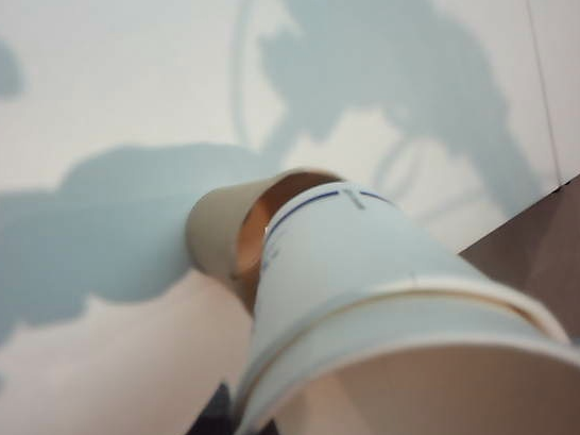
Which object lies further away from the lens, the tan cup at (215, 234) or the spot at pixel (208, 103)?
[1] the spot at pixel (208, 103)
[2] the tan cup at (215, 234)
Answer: 1
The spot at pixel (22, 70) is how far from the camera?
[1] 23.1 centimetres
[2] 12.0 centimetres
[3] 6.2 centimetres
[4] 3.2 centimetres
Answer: 1
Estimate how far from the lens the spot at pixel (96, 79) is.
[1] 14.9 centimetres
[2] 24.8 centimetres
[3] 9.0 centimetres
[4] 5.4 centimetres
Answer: 2
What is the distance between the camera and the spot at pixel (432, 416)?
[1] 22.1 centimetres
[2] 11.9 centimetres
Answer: 2
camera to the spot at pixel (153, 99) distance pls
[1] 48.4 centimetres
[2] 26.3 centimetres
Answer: 2
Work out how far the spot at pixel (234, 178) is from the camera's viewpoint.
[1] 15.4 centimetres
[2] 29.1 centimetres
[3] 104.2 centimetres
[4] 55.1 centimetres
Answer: 2
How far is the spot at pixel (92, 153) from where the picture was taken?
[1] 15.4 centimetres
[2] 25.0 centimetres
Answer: 2
